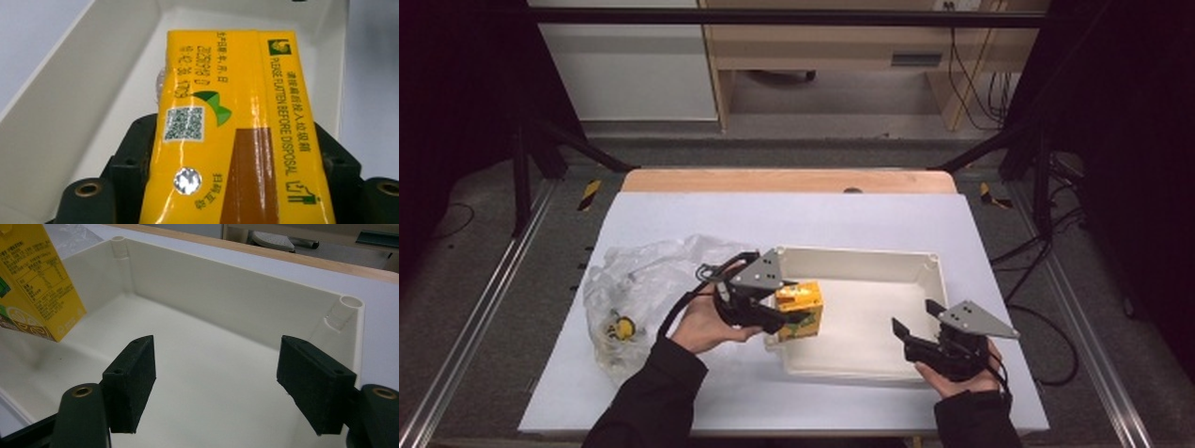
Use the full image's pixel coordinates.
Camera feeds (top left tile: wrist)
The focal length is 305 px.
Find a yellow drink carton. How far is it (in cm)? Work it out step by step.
Position in the image: (237, 162)
Edge pixels: (151, 158), (320, 158)
Size in pixels = 320 - 151 = 169 px
Real size ≈ 4.1 cm
Distance from the camera = focal length * real size / size in pixels = 305 * 4.1 / 169 = 7.4 cm
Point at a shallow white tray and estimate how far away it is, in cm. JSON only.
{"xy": [34, 114], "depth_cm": 20.2}
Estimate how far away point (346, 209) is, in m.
0.08
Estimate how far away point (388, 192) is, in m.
0.07
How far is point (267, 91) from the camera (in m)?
0.09
